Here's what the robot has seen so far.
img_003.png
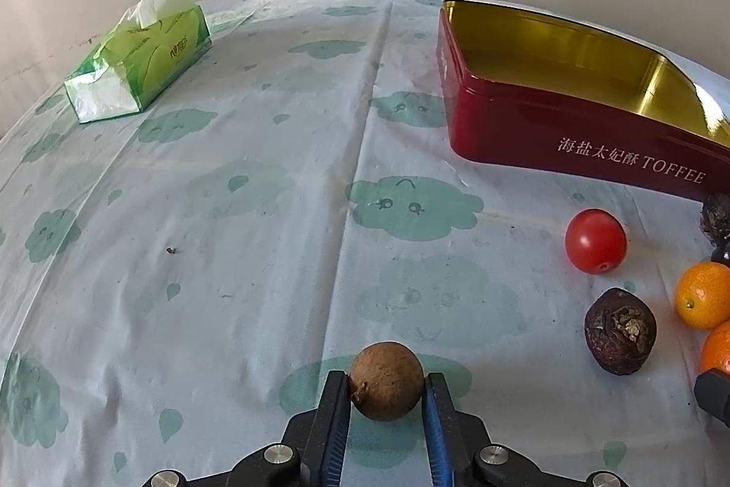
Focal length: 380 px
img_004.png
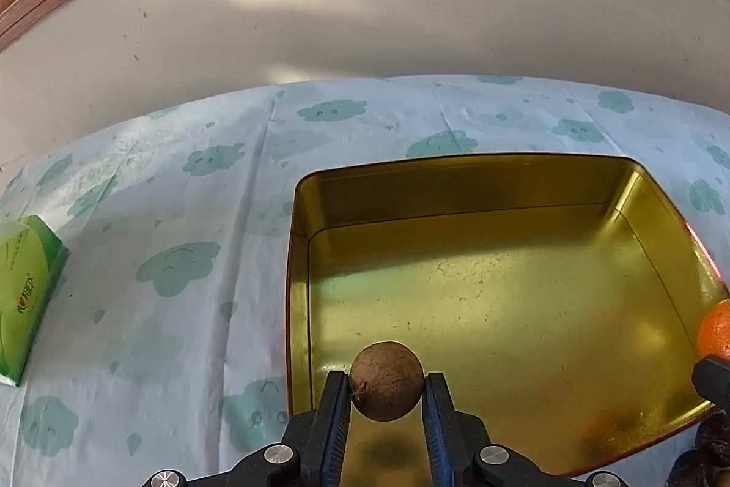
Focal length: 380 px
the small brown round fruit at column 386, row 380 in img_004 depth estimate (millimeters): 110
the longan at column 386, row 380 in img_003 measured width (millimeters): 24
